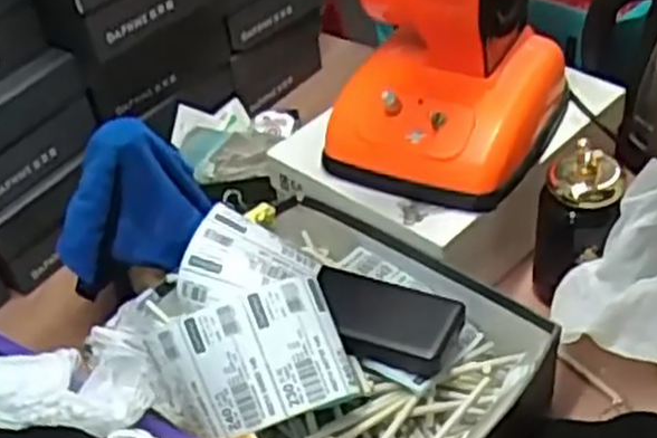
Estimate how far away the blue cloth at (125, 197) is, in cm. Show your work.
Endpoints: (103, 124), (103, 287)
Real size ≈ 14.5 cm
Size in the image = 287 - 124 = 163 px
Focal length ≈ 880 px
Depth = focal length * real size / size in the image = 880 * 14.5 / 163 = 78.3 cm
